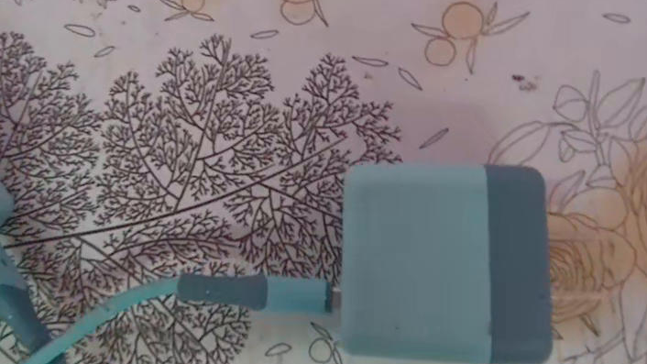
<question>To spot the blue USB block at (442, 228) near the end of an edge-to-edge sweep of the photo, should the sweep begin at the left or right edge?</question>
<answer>left</answer>
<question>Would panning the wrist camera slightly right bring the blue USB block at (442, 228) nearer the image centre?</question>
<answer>yes</answer>
